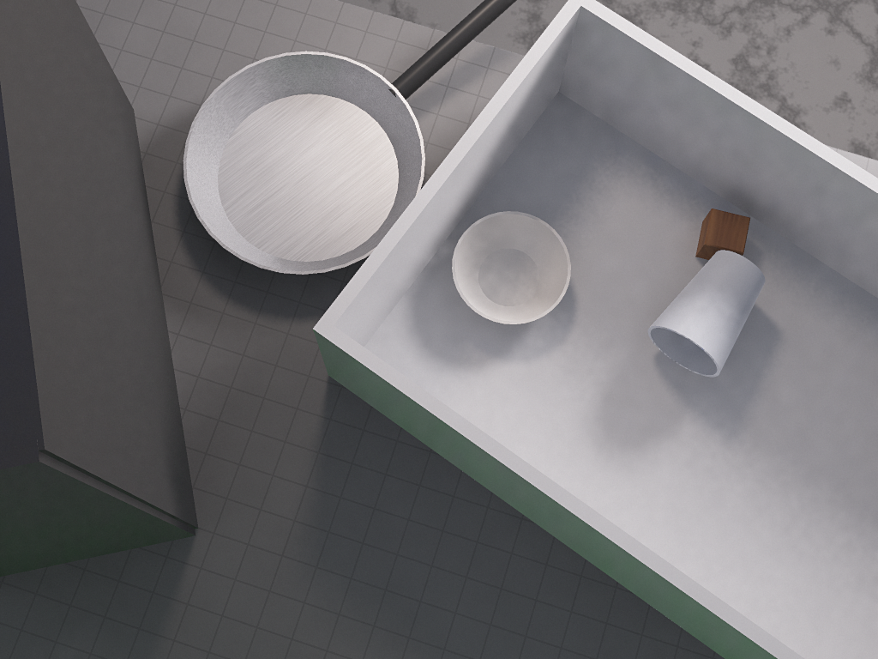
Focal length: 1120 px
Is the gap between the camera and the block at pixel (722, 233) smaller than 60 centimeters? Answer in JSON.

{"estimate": false}

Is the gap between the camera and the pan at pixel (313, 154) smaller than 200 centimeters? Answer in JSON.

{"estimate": true}

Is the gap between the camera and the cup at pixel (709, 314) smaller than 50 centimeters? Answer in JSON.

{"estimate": false}

